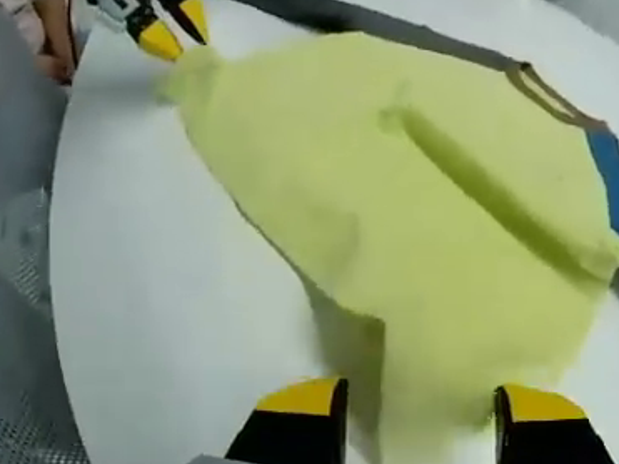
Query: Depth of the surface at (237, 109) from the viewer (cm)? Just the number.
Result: 26.1
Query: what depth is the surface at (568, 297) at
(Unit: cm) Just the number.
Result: 15.7
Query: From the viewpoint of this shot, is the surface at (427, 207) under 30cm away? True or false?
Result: true
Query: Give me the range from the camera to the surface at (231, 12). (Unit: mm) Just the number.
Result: 414
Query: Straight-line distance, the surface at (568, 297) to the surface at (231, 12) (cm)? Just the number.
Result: 50.0
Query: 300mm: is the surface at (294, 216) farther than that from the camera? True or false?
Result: false
